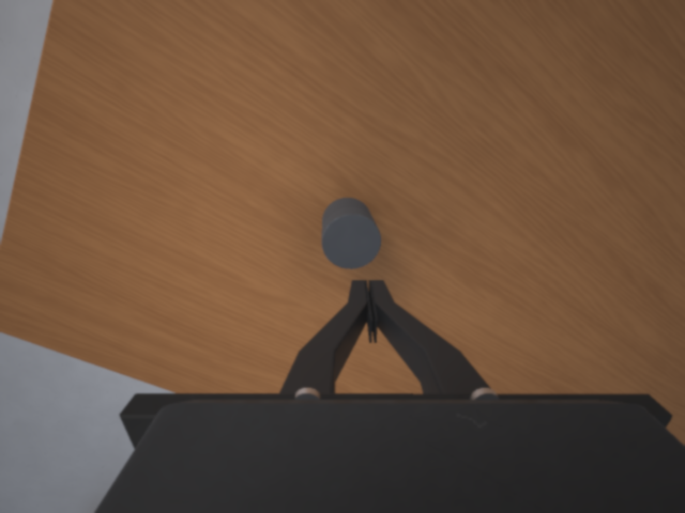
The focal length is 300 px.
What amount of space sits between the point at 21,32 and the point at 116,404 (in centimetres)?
113.7

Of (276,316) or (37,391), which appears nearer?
(276,316)

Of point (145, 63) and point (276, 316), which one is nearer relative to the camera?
point (145, 63)

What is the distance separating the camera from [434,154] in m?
0.164

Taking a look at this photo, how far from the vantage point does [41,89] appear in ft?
0.460

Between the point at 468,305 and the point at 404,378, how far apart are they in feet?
0.263

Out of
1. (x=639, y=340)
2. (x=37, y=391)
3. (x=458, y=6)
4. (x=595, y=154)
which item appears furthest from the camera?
(x=37, y=391)

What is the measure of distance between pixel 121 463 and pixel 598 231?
1.756m

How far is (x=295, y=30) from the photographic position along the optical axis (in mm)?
136

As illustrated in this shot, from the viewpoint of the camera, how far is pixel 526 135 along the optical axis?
162mm

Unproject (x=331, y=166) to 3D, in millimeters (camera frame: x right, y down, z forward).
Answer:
(-6, -50, 163)

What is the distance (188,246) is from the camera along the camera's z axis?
0.178 meters

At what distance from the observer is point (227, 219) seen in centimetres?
17.3

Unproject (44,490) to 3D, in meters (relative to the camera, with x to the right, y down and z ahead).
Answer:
(-1.298, 1.019, 1.288)

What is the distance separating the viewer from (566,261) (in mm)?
199

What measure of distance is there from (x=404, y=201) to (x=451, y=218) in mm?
32

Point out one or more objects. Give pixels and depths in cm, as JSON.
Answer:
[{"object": "cylinder", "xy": [349, 234], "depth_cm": 14.6}]

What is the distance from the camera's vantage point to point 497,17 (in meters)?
0.139
